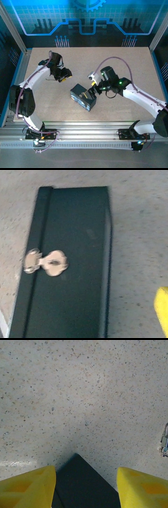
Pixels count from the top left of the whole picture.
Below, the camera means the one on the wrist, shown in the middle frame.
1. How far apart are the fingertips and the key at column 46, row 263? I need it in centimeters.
It's 7.4 cm.
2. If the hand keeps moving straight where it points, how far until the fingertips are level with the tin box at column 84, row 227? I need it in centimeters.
That'd be 8.5 cm.
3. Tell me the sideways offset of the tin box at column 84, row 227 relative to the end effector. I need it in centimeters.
2.0 cm to the right or so.
